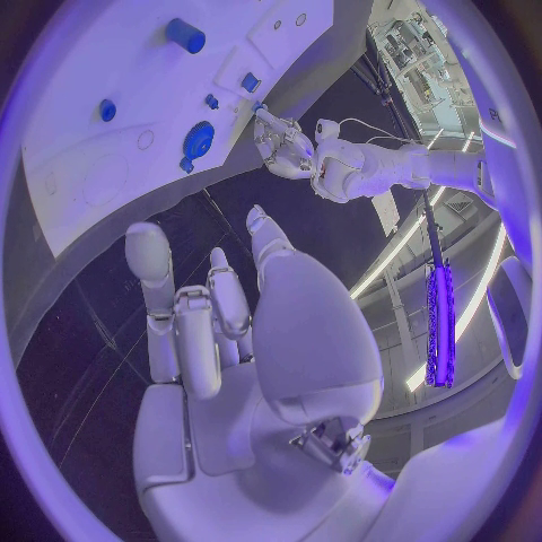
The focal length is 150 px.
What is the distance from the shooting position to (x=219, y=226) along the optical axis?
90.9cm

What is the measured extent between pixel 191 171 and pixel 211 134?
6.3 centimetres

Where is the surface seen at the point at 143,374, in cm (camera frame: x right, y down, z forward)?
(-52.5, 35.6, 47.2)

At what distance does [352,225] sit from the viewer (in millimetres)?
1017

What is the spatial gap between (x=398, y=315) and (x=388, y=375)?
3.156 feet

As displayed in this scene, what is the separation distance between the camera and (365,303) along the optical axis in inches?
108.82

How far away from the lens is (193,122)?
173 millimetres

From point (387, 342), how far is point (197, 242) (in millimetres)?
3347

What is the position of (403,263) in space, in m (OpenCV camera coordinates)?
(2.902, -0.122, 2.439)

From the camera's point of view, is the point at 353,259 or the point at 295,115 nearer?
the point at 295,115

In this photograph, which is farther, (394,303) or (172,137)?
(394,303)

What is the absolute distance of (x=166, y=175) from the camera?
21.2 cm

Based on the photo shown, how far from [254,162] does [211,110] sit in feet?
1.50

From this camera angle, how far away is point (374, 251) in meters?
1.07

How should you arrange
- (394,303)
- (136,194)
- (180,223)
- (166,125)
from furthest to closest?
(394,303), (180,223), (136,194), (166,125)

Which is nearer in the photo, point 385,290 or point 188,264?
point 188,264

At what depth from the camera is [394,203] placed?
0.96m

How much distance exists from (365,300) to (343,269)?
2.26 m

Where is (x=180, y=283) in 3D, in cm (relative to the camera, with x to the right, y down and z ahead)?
(-42.6, 5.2, 68.5)

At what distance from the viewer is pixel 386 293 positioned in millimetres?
2476

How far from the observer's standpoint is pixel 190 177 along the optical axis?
0.956ft

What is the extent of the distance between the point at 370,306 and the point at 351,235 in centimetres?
233.9

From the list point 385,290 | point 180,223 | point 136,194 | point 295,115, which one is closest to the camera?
point 136,194
